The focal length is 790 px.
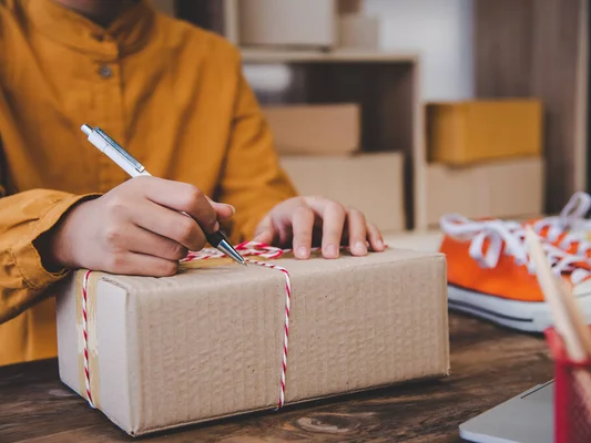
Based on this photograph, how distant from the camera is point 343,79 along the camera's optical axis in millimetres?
2805

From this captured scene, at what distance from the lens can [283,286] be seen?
1.99 feet

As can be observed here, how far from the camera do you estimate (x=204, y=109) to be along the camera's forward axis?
1262 mm

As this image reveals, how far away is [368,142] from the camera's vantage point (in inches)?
111

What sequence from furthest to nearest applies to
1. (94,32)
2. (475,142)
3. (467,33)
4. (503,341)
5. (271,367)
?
(467,33) > (475,142) > (94,32) > (503,341) > (271,367)

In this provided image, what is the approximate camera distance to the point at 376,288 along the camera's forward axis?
0.66 meters

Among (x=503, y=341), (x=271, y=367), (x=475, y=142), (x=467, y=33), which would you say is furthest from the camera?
(x=467, y=33)

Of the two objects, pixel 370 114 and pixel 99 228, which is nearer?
pixel 99 228

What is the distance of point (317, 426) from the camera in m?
0.59

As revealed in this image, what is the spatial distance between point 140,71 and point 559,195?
2173 mm

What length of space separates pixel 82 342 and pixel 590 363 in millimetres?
398

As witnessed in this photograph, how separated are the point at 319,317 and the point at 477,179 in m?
2.16

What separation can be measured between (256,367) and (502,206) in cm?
232

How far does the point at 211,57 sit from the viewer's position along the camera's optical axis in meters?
1.29

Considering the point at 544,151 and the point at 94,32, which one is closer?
the point at 94,32

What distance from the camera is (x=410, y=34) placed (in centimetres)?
304

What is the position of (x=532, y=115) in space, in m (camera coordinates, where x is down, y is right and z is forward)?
(-0.37, 0.84, 2.78)

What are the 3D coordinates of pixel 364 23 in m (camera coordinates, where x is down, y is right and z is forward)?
(-0.64, 0.22, 2.57)

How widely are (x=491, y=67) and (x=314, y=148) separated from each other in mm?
1100

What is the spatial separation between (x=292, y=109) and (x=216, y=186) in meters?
1.07

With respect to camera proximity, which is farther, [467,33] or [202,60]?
[467,33]

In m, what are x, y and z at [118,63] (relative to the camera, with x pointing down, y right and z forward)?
(-0.23, -0.25, 1.14)

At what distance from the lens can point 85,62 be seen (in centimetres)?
111
